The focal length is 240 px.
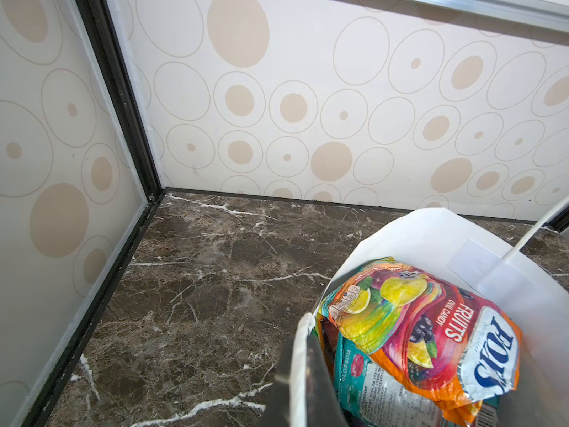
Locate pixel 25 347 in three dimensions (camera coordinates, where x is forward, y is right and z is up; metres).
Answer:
(0.339, -0.342, -0.165)

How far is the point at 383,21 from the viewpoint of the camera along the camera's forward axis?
40.3 centimetres

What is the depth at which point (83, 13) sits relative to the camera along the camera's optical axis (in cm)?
38.3

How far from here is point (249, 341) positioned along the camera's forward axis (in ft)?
1.248

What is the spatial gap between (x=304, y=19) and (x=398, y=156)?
355 millimetres

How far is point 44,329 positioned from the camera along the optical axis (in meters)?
0.367

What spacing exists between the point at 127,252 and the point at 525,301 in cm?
62.4

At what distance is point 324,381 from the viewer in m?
0.070

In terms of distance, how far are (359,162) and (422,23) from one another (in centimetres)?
27.4

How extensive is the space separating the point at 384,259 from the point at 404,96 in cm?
39.7

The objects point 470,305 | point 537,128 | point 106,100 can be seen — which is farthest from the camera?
point 537,128

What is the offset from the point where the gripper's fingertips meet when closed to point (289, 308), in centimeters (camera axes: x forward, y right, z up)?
(33.0, 0.5, -10.7)

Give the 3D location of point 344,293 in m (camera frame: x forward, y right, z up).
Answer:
(0.216, 0.056, -0.069)

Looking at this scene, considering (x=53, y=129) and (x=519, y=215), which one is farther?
(x=519, y=215)

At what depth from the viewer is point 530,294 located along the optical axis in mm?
191

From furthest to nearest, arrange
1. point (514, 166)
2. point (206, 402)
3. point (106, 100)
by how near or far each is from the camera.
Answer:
point (514, 166), point (106, 100), point (206, 402)

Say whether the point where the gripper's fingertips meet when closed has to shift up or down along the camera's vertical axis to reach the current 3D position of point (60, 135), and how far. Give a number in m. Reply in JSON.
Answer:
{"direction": "up", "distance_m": 0.158}

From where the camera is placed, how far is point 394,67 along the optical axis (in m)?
0.450

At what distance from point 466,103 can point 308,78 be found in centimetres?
35.0

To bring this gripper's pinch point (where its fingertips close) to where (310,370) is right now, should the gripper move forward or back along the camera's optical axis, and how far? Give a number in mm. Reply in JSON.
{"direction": "back", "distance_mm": 21}

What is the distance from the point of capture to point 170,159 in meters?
0.585

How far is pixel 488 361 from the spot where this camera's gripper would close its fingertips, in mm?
153

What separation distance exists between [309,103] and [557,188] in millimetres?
760

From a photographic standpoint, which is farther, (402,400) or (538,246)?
(538,246)

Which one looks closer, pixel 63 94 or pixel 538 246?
pixel 63 94

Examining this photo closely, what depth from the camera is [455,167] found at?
1.960 ft

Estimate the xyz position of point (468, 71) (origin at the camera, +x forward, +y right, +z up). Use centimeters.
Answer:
(45.0, 36.7, 26.4)
